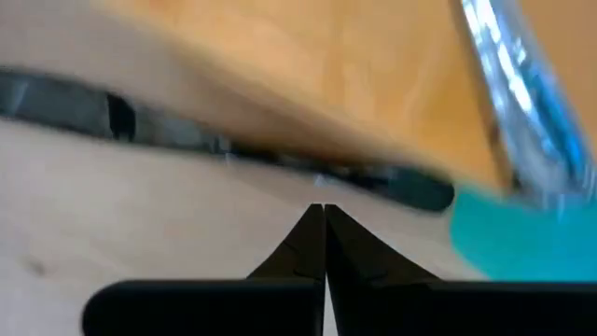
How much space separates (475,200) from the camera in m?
0.153

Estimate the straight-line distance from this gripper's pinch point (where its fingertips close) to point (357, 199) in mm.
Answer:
36

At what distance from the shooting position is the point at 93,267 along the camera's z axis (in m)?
0.121

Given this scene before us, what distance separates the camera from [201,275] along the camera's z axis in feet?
0.424

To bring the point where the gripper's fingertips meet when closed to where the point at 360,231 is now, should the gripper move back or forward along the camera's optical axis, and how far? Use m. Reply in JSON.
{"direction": "back", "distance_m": 0.028}

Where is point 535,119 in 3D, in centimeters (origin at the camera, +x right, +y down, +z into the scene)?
(12.6, -2.5, 15.8)

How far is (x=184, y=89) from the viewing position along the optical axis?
0.411 ft

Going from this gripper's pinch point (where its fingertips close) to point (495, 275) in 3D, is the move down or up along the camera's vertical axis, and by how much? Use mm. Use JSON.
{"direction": "down", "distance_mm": 39}

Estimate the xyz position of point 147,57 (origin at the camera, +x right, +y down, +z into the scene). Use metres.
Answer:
(-0.061, -0.044, 0.122)

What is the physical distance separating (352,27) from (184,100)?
0.081 meters

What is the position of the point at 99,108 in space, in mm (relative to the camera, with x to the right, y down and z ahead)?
(-79, -23, 119)

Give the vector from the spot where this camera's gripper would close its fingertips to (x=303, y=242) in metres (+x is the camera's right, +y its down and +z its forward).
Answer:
(-0.009, 0.000, -0.034)

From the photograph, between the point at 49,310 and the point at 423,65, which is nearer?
the point at 49,310

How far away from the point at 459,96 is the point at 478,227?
0.067 meters

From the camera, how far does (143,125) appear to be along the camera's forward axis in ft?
0.402

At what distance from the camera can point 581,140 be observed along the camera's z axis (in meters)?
0.163

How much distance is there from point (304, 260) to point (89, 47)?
0.392ft

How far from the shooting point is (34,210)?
117 mm

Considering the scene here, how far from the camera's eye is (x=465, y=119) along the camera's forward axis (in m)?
0.151

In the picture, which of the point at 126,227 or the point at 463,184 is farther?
the point at 463,184

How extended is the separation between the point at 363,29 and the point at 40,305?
6.99 inches

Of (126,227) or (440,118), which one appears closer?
(126,227)

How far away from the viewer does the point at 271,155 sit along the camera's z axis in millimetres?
133

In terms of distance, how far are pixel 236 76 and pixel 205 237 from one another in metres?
0.070

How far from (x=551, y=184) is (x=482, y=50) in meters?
0.081
